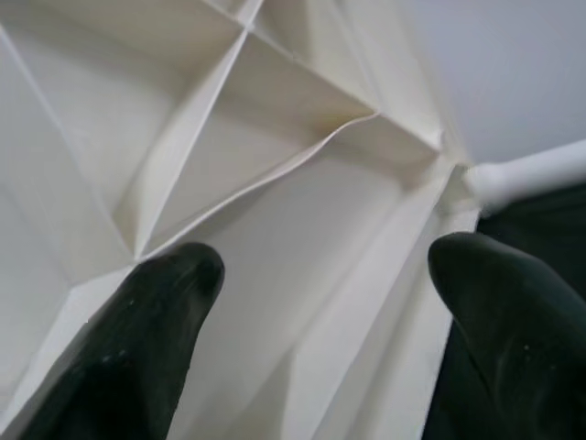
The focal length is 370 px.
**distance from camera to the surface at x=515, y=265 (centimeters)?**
7.7 centimeters, roughly.

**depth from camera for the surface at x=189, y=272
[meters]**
Approximately 0.079 meters.

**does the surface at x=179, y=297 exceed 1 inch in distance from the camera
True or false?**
true

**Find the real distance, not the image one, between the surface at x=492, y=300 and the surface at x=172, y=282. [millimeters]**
Just about 64 millimeters.

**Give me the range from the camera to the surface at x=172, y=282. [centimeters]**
The camera is 7.3 centimeters from the surface at x=172, y=282.

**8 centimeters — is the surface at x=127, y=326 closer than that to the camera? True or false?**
true

